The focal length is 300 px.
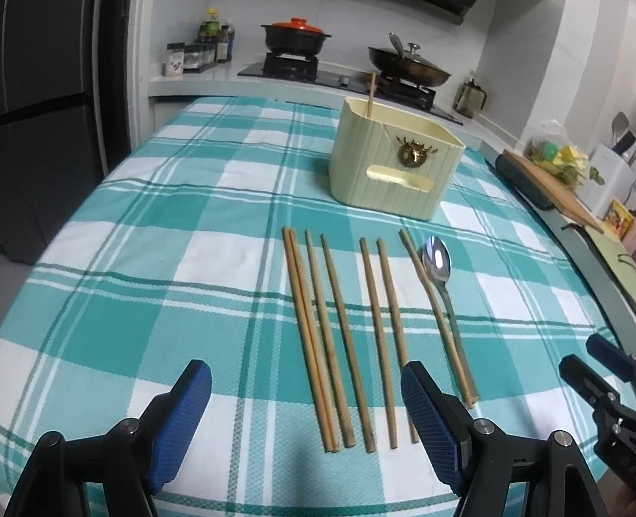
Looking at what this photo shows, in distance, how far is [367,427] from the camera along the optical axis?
185 mm

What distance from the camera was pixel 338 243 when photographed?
13.14 inches

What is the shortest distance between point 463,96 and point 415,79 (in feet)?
1.427

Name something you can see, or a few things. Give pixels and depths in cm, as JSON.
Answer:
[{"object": "metal spoon", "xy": [439, 275], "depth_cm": 31.6}, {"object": "teal checked tablecloth", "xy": [111, 304], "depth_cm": 21.2}, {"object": "cream utensil holder", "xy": [392, 162], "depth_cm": 35.6}]

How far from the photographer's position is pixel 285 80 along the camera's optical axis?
76.9 cm

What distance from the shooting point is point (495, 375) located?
23.9 centimetres

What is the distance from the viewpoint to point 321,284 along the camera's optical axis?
0.926ft

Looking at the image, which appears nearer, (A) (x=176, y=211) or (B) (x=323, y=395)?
(B) (x=323, y=395)

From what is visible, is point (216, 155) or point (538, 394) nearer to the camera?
point (538, 394)

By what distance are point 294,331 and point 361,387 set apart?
0.228 feet

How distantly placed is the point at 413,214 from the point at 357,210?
83 millimetres

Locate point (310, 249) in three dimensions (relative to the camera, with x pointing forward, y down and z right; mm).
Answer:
(314, -10, -8)

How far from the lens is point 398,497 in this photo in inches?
5.76

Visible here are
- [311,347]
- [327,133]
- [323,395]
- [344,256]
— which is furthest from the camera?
[327,133]

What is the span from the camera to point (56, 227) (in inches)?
34.11

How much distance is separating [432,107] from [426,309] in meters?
0.967

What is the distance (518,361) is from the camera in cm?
25.7

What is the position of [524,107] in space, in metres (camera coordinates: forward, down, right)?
(0.835, -0.589, 0.777)
